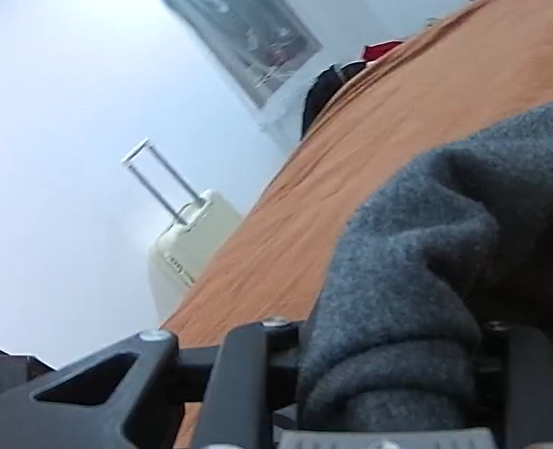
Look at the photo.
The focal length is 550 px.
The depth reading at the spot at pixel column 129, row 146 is 2.24 m.
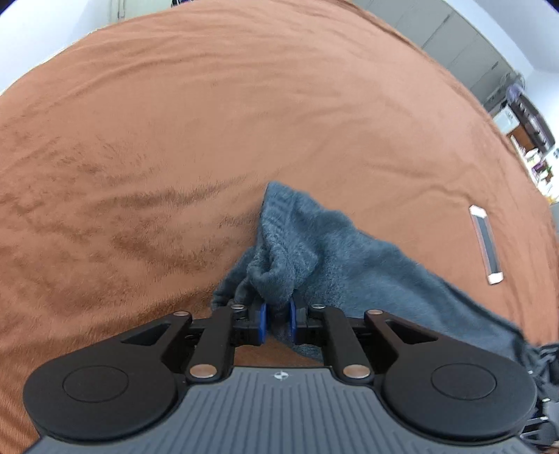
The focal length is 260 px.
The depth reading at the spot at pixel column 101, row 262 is 0.14 m.
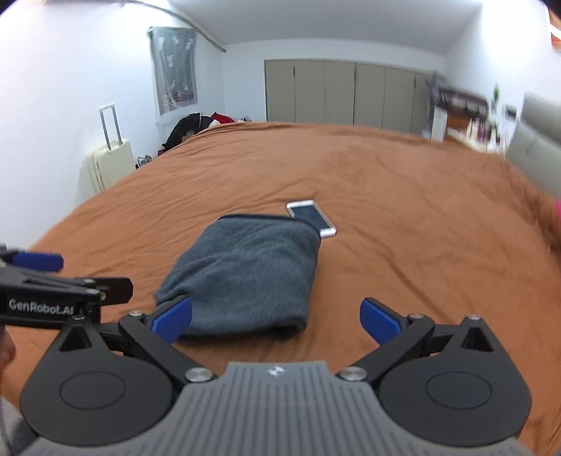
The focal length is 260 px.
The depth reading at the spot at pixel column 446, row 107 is 1.74 m.
